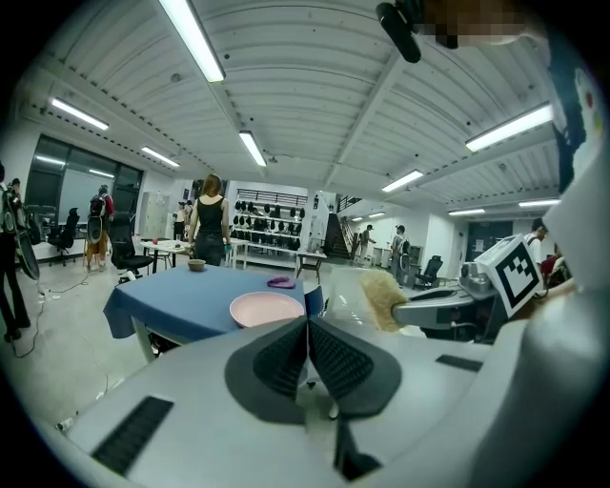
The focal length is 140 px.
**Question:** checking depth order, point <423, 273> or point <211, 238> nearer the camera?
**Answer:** point <211, 238>

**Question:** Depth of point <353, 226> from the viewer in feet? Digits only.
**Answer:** 15.4

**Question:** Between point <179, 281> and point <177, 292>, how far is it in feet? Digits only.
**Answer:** 0.4

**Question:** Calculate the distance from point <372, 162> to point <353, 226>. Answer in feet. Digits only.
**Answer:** 7.8

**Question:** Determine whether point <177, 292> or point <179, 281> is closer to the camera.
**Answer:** point <177, 292>

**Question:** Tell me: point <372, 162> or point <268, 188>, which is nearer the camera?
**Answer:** point <372, 162>

